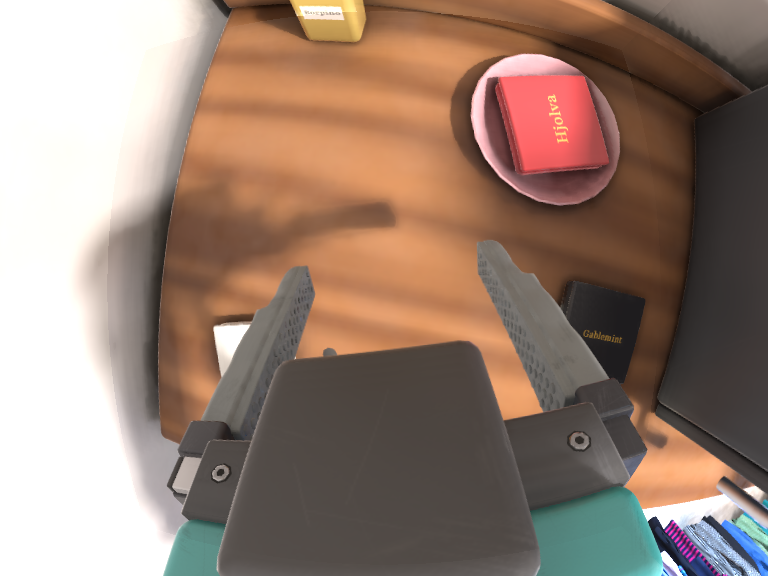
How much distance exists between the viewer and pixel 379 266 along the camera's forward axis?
248mm

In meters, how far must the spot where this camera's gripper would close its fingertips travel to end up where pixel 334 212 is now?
0.098

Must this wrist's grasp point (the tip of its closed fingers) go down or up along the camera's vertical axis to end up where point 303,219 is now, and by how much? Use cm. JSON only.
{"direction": "up", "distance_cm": 4.0}

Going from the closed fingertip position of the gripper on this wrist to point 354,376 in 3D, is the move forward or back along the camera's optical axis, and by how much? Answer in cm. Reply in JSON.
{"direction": "back", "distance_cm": 12.2}

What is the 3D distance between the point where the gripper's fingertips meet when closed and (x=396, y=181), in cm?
9.9

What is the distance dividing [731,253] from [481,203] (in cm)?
20.9

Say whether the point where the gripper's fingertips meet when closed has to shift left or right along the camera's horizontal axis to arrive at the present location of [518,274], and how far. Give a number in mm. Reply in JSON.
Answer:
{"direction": "right", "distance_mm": 46}

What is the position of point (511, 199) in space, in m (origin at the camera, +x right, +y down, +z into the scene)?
(0.092, -0.064, 0.238)

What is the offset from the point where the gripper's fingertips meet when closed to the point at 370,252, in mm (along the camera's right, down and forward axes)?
(-14, -16, 79)

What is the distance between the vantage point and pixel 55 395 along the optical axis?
0.164 meters

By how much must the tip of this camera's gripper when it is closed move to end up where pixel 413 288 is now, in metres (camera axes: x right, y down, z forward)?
(0.016, 0.010, 0.079)

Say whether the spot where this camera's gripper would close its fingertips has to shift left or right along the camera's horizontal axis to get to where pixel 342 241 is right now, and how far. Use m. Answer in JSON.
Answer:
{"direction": "left", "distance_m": 0.034}

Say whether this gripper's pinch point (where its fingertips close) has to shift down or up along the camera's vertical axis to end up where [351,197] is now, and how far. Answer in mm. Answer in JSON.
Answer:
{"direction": "up", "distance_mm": 55}

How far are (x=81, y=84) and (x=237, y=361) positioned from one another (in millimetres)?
216

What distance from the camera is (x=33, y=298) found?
143 mm

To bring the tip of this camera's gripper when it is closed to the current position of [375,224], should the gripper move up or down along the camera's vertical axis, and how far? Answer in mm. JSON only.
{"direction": "up", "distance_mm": 35}

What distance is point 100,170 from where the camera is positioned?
0.184 meters

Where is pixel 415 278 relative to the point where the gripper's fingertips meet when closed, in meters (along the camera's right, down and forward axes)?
(0.018, 0.003, 0.079)

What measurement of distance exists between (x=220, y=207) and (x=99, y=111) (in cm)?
12.4

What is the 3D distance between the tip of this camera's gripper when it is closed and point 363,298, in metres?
0.086
